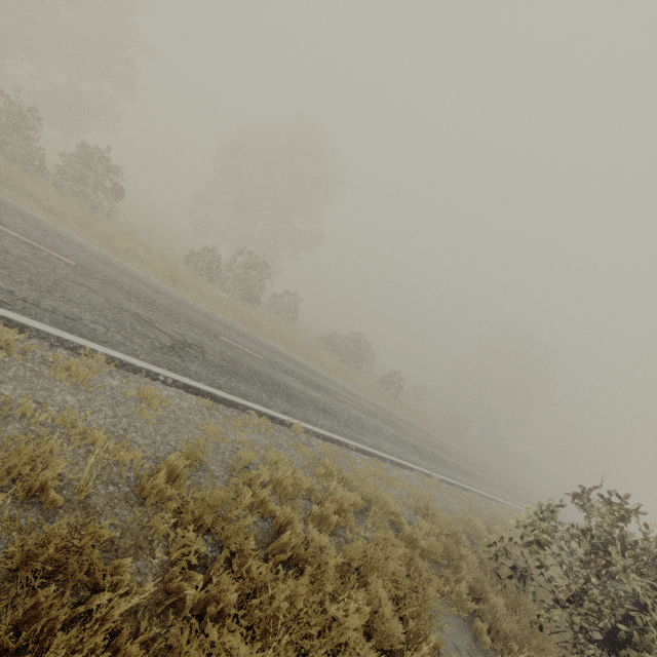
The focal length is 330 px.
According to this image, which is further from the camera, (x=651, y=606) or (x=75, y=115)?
(x=75, y=115)

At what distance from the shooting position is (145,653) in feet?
8.64

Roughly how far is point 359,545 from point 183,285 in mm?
13537

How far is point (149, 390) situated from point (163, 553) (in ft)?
8.75

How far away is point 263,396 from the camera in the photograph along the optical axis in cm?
840

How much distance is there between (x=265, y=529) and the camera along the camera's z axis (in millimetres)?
4492

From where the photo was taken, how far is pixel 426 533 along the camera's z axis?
310 inches

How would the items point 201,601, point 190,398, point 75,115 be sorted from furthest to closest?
point 75,115 → point 190,398 → point 201,601

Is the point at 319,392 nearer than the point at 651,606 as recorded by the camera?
No

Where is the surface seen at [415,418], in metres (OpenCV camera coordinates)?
(7.36, 7.63, 27.89)

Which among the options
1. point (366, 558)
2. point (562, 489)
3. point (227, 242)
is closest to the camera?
point (366, 558)

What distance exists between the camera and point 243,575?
3.49 meters

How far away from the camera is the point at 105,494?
11.2 feet

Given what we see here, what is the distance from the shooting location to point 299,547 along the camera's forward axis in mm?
4410

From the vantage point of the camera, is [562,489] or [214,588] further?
[562,489]

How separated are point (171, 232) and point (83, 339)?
1236 inches

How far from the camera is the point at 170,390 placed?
6039 mm

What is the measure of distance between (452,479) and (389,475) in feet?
20.8

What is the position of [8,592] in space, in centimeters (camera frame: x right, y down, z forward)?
(-230, 190, 237)

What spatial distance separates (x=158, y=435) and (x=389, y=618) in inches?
153
